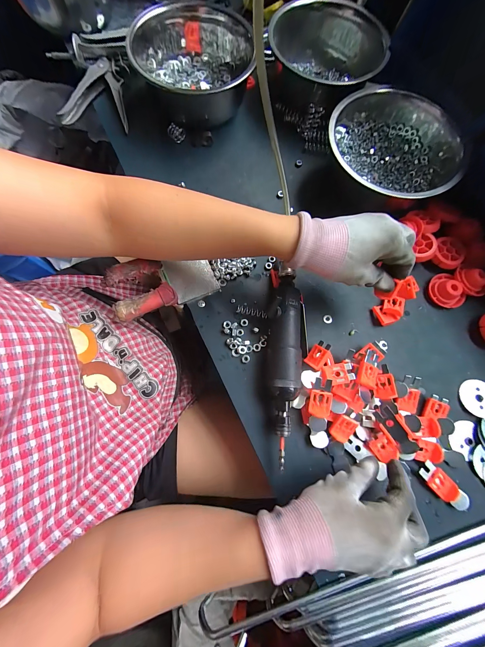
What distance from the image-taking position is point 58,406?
19.9 centimetres

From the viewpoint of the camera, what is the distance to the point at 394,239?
22.2 cm

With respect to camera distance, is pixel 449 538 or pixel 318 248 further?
pixel 449 538

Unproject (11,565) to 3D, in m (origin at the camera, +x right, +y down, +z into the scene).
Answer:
(-0.141, 0.148, 0.147)

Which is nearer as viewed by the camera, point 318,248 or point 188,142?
point 318,248

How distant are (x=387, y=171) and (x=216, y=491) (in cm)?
54.7

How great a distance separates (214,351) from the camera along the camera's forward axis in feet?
1.06

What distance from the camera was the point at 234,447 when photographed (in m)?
0.36

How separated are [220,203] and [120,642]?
30.23 inches

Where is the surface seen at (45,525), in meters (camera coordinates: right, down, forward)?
(-0.141, 0.144, 0.172)

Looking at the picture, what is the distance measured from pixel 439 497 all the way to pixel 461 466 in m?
0.05

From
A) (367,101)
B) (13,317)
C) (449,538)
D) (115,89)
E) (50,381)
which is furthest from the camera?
(115,89)

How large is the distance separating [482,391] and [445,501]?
0.15m

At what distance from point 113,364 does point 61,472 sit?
132mm

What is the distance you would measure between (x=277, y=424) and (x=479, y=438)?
25.9 cm

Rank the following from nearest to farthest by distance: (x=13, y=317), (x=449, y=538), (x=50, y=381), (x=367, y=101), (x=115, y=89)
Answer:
1. (x=13, y=317)
2. (x=50, y=381)
3. (x=449, y=538)
4. (x=367, y=101)
5. (x=115, y=89)

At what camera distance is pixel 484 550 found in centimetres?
27.3

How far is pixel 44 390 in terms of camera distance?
0.631ft

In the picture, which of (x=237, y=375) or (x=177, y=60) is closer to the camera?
(x=237, y=375)

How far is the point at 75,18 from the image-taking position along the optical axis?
0.42 metres

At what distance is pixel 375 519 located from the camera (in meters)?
0.21

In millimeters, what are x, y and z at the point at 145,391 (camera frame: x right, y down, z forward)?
(-120, 84, 299)

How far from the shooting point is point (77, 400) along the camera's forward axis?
21.7 centimetres
